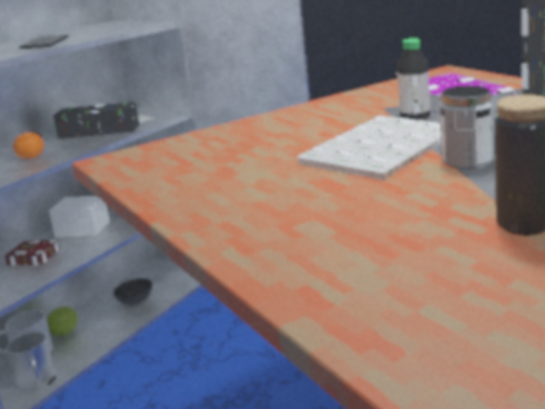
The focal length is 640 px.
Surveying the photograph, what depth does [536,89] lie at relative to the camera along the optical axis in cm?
106.8

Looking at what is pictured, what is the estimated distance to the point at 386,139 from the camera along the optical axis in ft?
3.44

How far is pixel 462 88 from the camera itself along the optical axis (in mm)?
915

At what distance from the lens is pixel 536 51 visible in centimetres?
104.1

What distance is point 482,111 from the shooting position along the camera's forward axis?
2.864ft

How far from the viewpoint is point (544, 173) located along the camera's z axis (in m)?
0.68

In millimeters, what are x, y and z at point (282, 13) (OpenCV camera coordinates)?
(24, -525, 1748)

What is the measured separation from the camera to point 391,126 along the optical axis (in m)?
1.11

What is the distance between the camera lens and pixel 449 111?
0.89m

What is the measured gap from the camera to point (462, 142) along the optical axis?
89.3cm
